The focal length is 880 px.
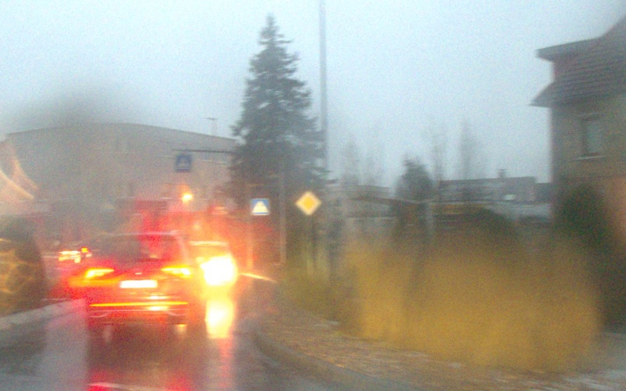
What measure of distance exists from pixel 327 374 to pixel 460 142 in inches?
543

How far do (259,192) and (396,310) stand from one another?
30379 mm

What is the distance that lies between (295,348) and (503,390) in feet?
12.4

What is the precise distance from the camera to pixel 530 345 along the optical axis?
932 cm

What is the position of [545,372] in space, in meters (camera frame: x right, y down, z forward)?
(2.38, 1.73, 9.11)

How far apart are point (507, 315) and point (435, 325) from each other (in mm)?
1401

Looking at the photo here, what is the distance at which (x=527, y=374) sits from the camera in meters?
8.93

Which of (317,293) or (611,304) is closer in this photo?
(611,304)

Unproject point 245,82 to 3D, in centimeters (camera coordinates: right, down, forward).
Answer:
(-440, -698, 5687)

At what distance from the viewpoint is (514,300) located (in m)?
9.74

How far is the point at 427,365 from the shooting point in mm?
9524

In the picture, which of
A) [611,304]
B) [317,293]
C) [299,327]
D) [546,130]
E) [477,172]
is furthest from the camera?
[546,130]

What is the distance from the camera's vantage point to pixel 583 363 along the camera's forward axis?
9.21 m

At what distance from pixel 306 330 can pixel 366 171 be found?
15.4 meters

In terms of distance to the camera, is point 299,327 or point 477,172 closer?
point 299,327

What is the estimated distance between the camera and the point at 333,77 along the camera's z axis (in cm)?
2899

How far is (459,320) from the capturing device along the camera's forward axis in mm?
10700

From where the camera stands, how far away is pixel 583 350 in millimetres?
9267

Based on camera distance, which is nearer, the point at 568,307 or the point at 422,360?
the point at 568,307

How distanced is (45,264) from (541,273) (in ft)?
40.2

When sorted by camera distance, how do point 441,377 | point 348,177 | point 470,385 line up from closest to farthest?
point 470,385 < point 441,377 < point 348,177

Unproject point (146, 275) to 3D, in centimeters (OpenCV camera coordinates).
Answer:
(-250, 114, 1301)

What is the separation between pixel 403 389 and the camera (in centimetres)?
834
